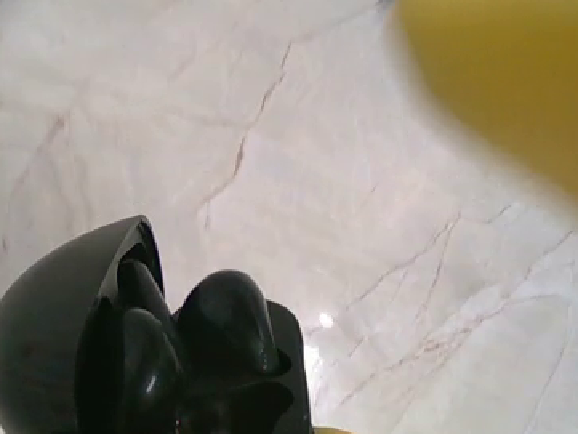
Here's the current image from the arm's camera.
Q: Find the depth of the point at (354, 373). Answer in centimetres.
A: About 19.8 centimetres.
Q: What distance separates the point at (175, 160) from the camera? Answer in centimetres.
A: About 17.9 centimetres.
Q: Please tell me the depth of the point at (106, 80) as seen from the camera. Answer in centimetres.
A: About 17.2 centimetres.
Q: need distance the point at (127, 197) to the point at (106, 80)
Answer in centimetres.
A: About 3.4 centimetres.
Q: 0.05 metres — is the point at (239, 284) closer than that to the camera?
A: No.
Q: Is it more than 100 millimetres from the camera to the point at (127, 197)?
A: Yes.
